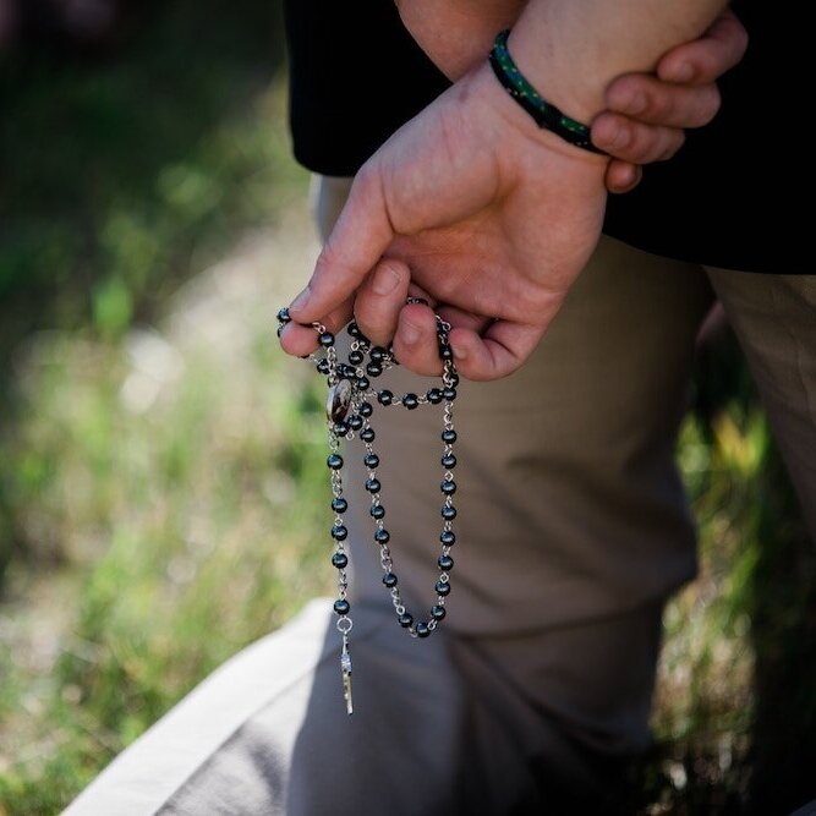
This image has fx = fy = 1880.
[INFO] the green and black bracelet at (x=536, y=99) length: 6.7 centimetres
